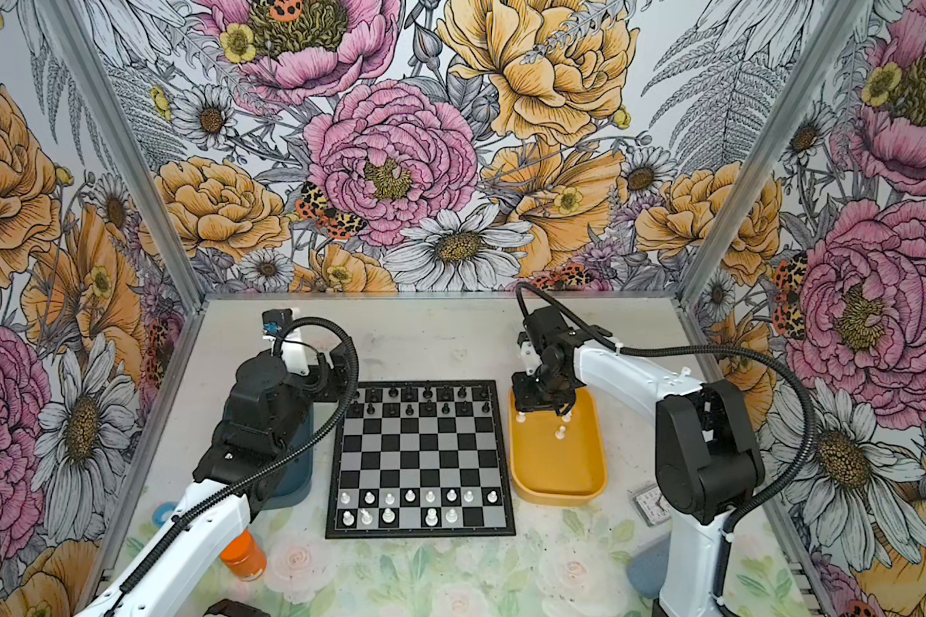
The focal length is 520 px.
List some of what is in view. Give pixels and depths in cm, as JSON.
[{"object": "black and white chessboard", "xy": [433, 463], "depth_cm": 93.9}, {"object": "grey blue sponge", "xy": [648, 568], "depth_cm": 83.4}]
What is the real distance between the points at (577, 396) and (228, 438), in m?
0.563
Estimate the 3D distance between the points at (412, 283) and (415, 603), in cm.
71.2
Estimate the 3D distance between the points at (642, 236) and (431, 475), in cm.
71.1
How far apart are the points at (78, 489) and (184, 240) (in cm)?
55.7
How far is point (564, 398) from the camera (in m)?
0.868
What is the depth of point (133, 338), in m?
1.022
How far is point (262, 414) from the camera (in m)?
0.574
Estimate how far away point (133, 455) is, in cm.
102.5
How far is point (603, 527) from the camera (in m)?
0.886
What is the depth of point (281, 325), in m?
0.650
